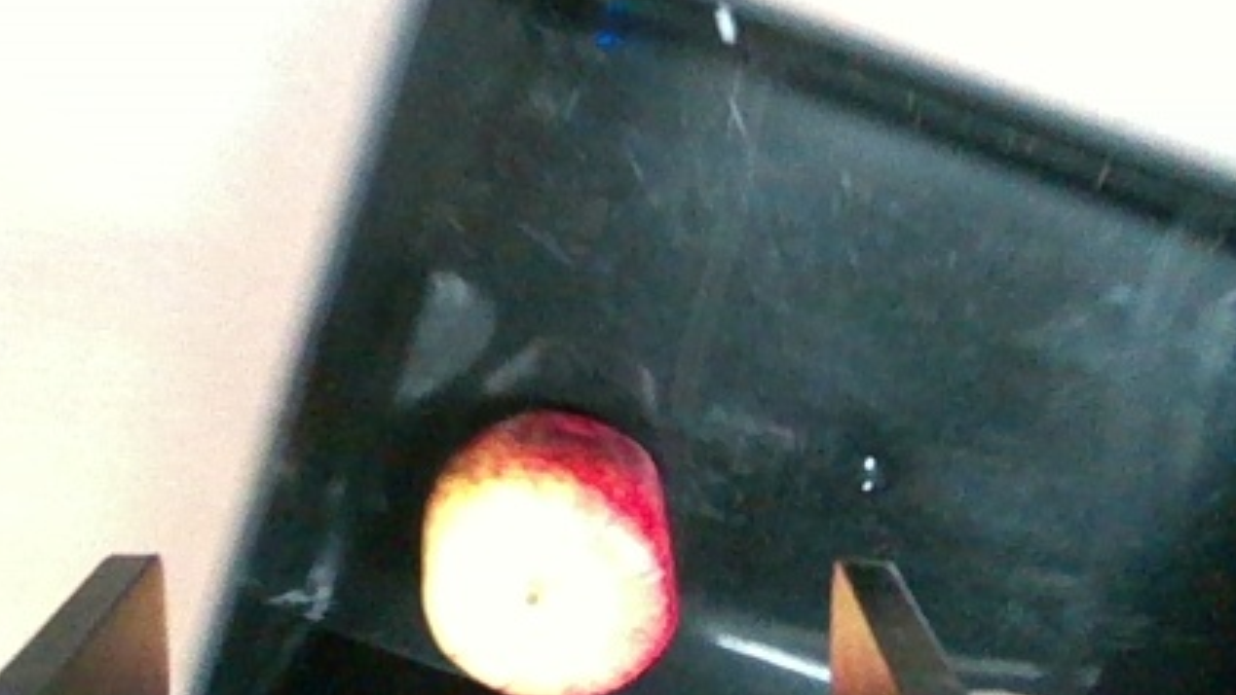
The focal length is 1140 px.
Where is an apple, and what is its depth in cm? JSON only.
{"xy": [550, 576], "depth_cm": 28.4}
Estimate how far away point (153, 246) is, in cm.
34.7
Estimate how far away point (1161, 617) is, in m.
0.34
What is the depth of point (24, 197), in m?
0.35
